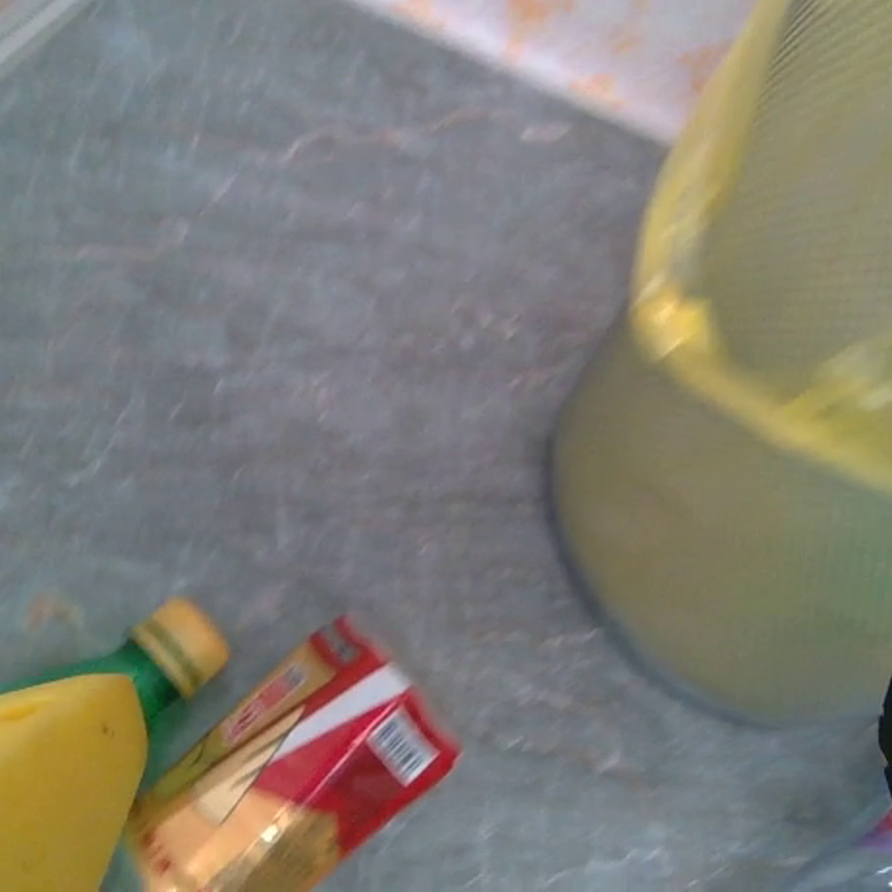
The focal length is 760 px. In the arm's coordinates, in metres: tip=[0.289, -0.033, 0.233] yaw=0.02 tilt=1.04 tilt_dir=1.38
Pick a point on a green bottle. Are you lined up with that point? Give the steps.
Green bottle: at (178, 641)
Spot straight below the gripper: (334, 816)
Offset right in the picture ≈ -0.054 m
Offset up in the picture ≈ 0.052 m
Picture right, in the arm's axes = (cos(yaw), sin(yaw)) = (cos(0.02), sin(0.02)) = (1.000, 0.020)
Picture up, in the arm's axes = (-sin(yaw), cos(yaw)) = (-0.020, 1.000)
Move = offset right · picture right + offset up · picture up = -0.054 · (1.000, 0.020) + 0.052 · (-0.020, 1.000) = (-0.055, 0.051) m
Goal = tip + move = (0.289, -0.033) + (-0.055, 0.051) = (0.234, 0.018) m
Distance to move = √((-0.055)² + 0.051²) = 0.075 m
Lined up (within 0.02 m)? 0.075 ≥ 0.02, so no
